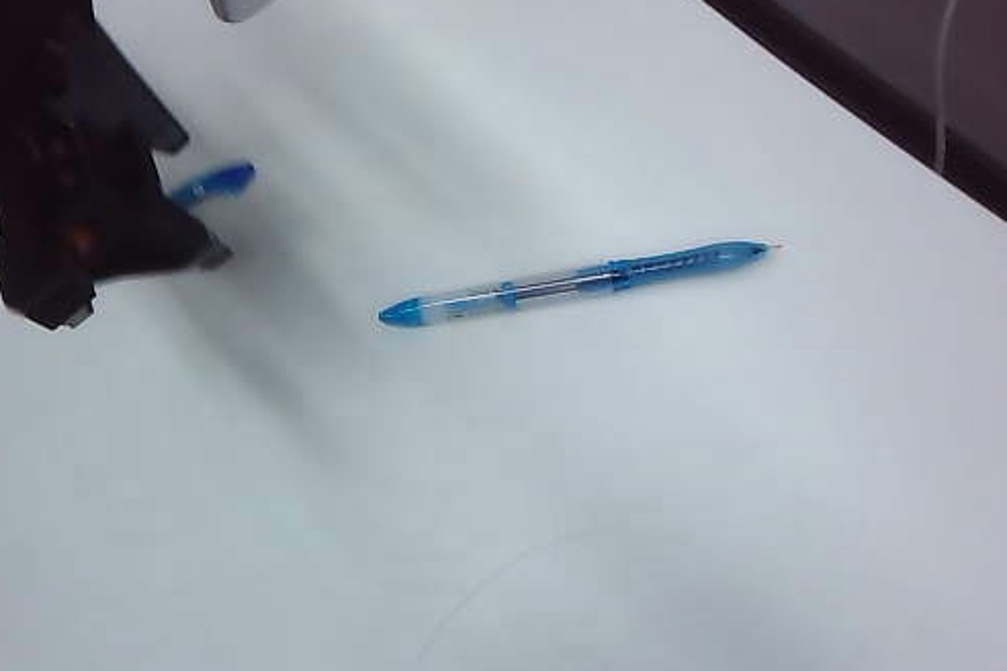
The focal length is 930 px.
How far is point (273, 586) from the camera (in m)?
0.347
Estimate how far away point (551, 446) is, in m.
0.330
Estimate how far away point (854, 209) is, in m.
0.317
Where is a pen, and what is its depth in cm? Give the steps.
Position in the image: (565, 281)
Endpoints: (379, 318), (773, 247)
Apparent span = √((773 − 379)² + (318 − 247)²) = 400 px
True span ≈ 14.3 cm
Depth = focal length × true span / apparent span = 930 × 14.3 / 400 = 33.2 cm
